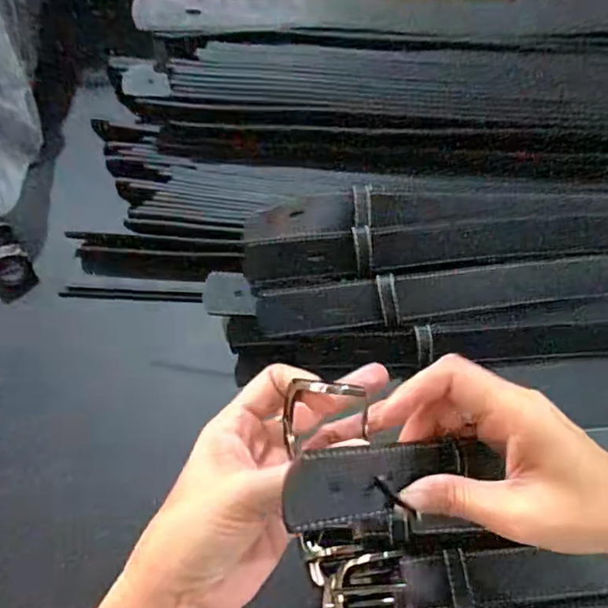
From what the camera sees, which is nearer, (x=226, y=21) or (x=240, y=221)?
(x=240, y=221)

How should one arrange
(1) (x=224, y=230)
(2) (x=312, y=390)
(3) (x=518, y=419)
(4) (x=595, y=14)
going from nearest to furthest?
(3) (x=518, y=419) → (2) (x=312, y=390) → (1) (x=224, y=230) → (4) (x=595, y=14)

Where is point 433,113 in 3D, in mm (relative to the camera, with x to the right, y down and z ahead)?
(133, -183, 583)

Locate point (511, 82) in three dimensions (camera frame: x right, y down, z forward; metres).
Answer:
(0.208, -0.214, 0.574)

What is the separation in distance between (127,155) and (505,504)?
1.495ft

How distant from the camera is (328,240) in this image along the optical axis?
426mm

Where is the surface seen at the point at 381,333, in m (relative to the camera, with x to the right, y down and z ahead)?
(0.061, 0.024, 0.427)

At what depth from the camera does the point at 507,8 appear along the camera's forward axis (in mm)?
542

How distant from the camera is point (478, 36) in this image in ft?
1.814

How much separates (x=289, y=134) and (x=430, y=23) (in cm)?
16.1

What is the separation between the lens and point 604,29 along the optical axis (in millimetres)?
548

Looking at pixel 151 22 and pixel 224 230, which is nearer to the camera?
pixel 224 230

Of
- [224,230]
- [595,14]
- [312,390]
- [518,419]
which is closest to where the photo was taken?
[518,419]

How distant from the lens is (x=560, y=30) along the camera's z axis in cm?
55.1

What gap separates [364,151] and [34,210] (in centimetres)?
30.4

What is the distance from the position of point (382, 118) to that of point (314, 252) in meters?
0.213

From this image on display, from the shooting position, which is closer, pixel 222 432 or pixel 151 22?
pixel 222 432

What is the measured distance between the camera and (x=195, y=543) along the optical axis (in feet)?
0.796

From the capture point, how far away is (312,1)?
1.803 feet

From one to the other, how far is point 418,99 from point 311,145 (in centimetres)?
11.2

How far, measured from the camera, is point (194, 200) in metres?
0.515

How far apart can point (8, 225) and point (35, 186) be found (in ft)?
0.148

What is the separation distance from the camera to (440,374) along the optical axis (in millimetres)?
259
